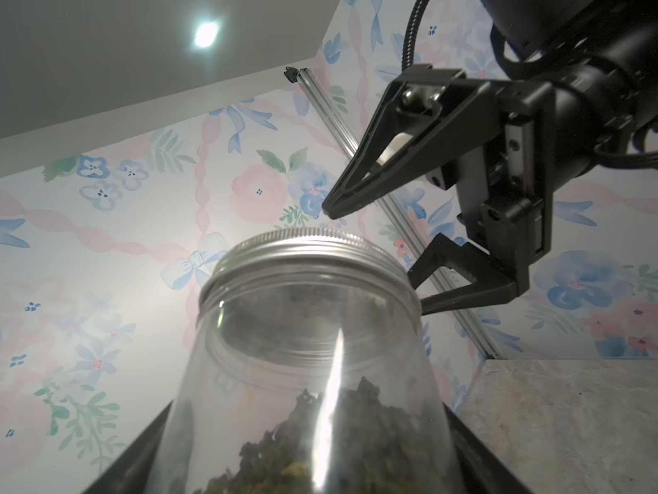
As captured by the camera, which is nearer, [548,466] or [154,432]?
[154,432]

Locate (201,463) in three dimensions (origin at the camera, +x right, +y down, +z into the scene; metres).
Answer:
(-0.027, 0.043, 0.056)

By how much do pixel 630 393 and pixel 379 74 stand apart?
0.770m

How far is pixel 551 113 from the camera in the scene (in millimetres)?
122

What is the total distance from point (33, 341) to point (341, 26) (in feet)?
2.793

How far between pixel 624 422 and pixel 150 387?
79.5 centimetres

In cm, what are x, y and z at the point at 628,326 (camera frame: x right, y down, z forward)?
(60.6, 15.1, 59.0)

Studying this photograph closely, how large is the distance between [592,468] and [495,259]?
0.519 metres

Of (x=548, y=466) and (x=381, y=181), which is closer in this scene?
(x=381, y=181)

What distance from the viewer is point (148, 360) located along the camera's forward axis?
461mm

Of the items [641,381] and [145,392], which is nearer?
[145,392]

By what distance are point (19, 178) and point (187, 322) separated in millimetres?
365

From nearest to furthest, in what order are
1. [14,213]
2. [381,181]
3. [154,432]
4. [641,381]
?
[154,432], [381,181], [14,213], [641,381]

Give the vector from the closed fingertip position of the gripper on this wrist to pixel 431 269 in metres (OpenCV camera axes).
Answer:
(0.080, -0.036, 0.115)

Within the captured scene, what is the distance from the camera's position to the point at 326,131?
2.632 feet

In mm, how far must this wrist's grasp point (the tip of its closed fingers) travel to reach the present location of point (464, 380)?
815

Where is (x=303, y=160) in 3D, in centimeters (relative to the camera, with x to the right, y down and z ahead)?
(-7.2, -21.6, 73.9)

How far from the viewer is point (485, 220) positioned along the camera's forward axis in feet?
0.557

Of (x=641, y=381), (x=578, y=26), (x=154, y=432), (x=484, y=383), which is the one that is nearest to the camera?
(x=154, y=432)

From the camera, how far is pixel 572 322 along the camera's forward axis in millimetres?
660

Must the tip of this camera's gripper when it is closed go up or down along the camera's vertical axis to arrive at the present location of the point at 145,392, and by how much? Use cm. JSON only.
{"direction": "down", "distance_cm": 17.8}

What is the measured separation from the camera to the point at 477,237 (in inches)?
7.68

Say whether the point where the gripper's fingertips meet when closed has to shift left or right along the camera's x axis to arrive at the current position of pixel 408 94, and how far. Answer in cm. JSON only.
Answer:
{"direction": "right", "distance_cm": 4.5}

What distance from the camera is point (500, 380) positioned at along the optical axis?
70.3 centimetres

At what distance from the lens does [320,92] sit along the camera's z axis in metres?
0.800

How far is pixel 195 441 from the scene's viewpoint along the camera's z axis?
60 mm

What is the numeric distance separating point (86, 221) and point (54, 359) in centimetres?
22.0
